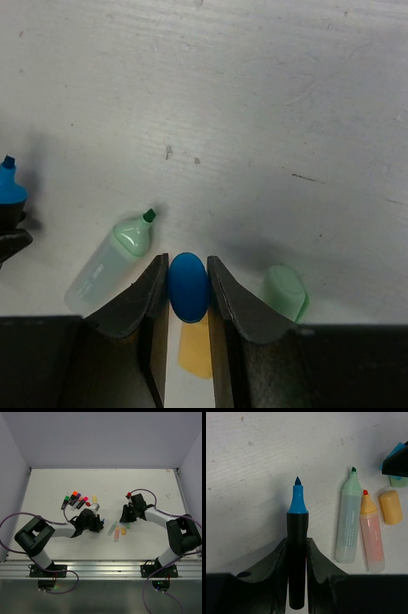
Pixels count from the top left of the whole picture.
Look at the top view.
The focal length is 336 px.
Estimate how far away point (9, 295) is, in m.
0.27
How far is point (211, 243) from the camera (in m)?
0.17
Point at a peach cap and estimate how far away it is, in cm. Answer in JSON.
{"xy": [194, 354], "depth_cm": 17.9}
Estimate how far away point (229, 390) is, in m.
0.06
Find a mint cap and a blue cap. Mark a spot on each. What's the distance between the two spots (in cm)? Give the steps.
Mint cap: at (284, 293), depth ≈ 14.1 cm
Blue cap: at (188, 286), depth ≈ 12.2 cm
Difference across the image ≈ 4.1 cm
Depth difference = 14.1 - 12.2 = 1.9 cm
Straight-line distance = √(difference across the image² + depth difference²) = √(4.1² + 1.9²) = 4.5 cm
